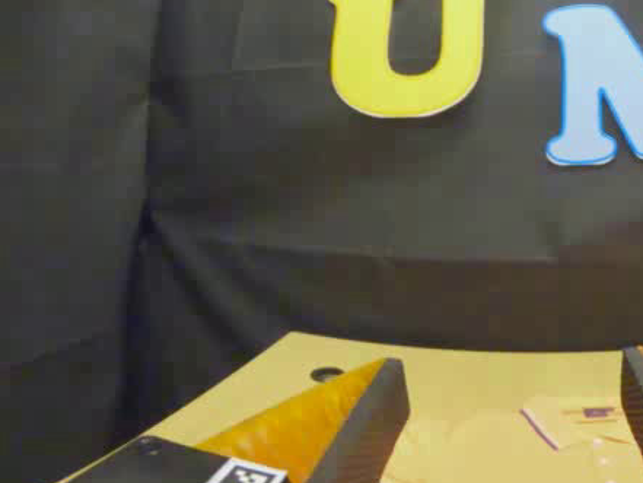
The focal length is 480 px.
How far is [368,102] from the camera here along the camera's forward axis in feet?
2.68

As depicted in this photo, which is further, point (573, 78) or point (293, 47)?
point (293, 47)

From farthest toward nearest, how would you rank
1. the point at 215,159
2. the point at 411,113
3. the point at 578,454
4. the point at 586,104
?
the point at 215,159, the point at 411,113, the point at 586,104, the point at 578,454

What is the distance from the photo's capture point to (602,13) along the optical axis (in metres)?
0.58

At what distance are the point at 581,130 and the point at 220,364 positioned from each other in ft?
3.17

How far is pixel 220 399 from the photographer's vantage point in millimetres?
700

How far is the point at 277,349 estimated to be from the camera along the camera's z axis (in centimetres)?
88.5

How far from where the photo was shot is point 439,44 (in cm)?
74.0

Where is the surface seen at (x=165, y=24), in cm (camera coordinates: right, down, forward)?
(-45.5, -57.2, 104.7)

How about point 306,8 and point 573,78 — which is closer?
point 573,78

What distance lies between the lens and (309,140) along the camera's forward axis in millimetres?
878

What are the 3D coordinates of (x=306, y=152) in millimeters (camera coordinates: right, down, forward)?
(-31, -188, 883)

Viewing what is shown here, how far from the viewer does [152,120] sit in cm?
107.2

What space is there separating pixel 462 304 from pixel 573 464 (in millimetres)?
393

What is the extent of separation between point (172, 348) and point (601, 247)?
102.4 cm

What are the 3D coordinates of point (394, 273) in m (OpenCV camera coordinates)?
(0.128, 0.065, 0.833)

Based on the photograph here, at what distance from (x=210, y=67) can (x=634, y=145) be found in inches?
35.00

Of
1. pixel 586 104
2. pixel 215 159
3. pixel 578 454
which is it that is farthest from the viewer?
pixel 215 159

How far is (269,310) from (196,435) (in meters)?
0.42

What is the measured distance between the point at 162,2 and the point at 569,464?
1.36 meters

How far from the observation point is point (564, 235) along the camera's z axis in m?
0.68

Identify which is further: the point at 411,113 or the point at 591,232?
the point at 411,113

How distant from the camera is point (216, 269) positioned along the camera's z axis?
102.7cm
